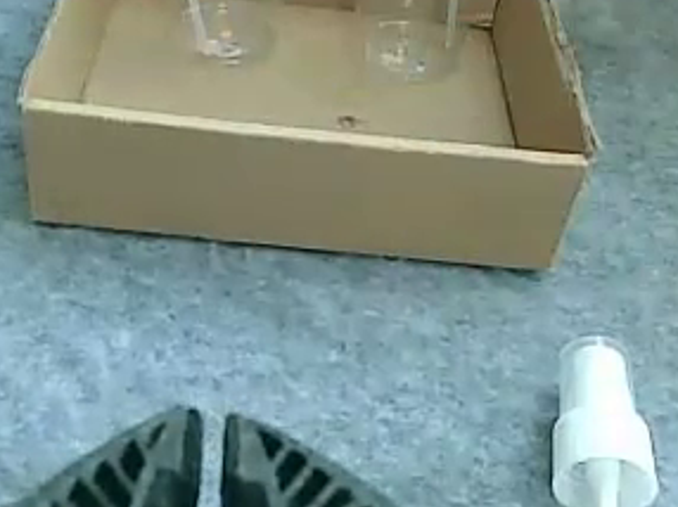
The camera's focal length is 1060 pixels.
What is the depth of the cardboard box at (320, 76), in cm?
30.6
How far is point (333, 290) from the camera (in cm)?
30.0
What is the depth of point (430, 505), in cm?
24.8
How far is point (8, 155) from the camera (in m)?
0.332
